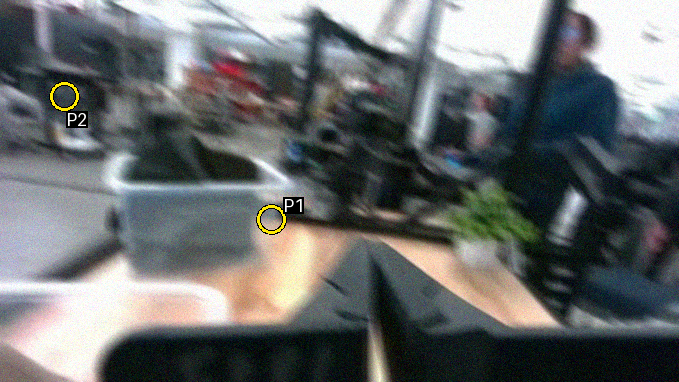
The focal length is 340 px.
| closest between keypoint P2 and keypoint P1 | Keypoint P1 |
